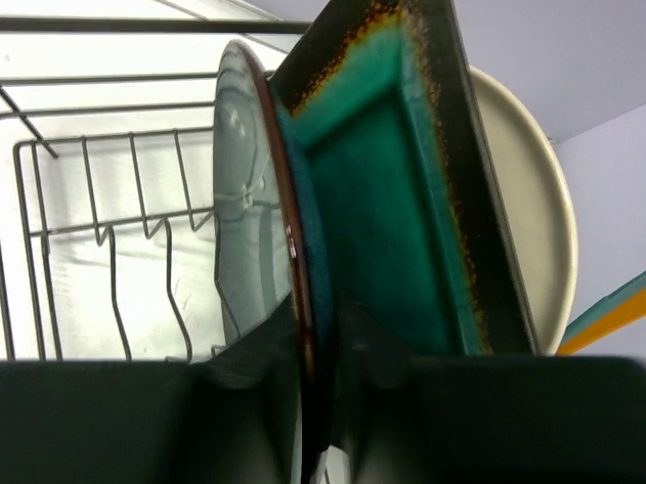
**Could you tell me how far apart the brown-rimmed teal plate at 390,211 and pixel 284,432 really are?**
Roughly 0.118 metres.

**Range to pixel 117,316?**
Roughly 0.278 metres.

**Estimate how far from the lens the cream round plate at 533,211 is.**
Roughly 0.167 metres.

**farther from camera: the brown-rimmed teal plate at 390,211 than pixel 627,162? (yes/no)**
No.

**Is pixel 480,58 less than 0.91 metres from the camera? (yes/no)**
Yes.

**Camera-wise, pixel 233,64 or pixel 138,55, which is closer?**
Pixel 233,64.

